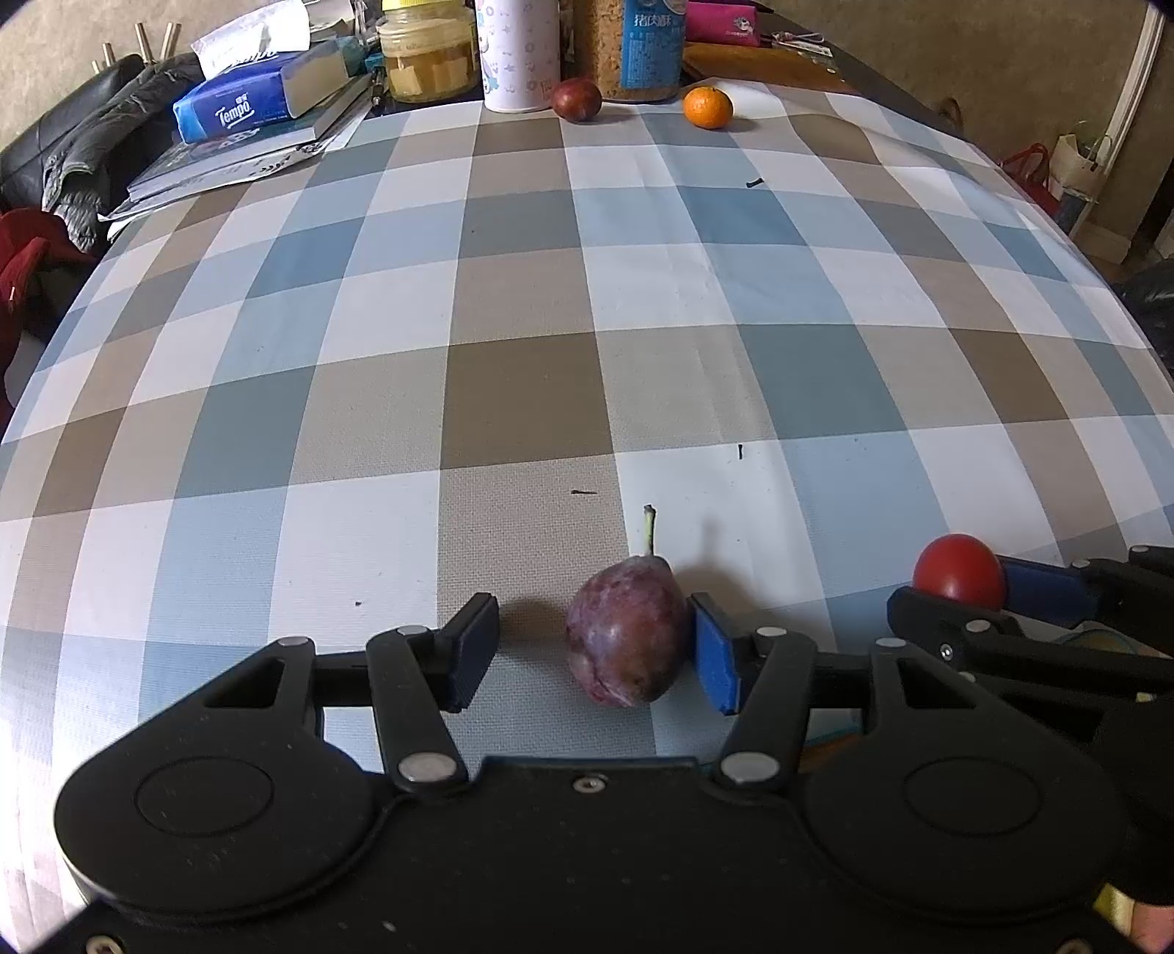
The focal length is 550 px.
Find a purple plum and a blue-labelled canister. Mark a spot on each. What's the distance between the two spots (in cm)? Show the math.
Purple plum: pixel (628, 630), depth ~ 12.9 cm
Blue-labelled canister: pixel (636, 46), depth ~ 33.1 cm
Difference in the image plane ~ 37.8 cm
Depth difference = 33.1 - 12.9 = 20.2 cm
Total distance = sqrt(difference in the image plane**2 + depth difference**2) = sqrt(37.8**2 + 20.2**2) = 42.9 cm
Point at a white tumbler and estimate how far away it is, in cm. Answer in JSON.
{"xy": [515, 52], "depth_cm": 32.4}
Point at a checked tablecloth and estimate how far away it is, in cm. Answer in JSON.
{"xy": [513, 352], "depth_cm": 22.7}
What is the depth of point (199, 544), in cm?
17.9
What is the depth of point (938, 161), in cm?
36.5
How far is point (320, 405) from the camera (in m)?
0.21
